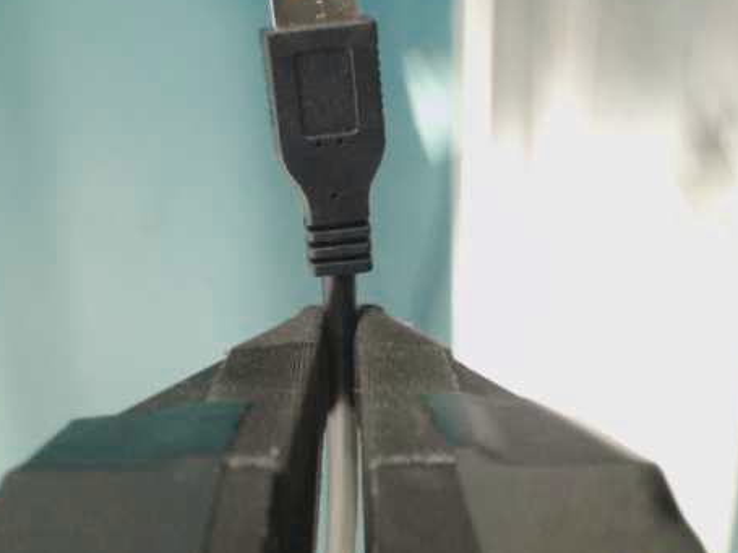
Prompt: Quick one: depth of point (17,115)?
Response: approx. 228 mm

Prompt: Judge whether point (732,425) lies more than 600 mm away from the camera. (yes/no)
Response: no

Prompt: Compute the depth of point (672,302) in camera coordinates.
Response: approx. 261 mm

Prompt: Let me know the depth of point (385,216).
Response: approx. 241 mm

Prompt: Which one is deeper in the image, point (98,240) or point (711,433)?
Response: point (711,433)

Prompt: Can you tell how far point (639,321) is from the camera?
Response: approx. 263 mm

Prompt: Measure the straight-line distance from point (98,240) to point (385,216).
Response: approx. 66 mm

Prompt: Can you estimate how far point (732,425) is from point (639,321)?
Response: approx. 44 mm

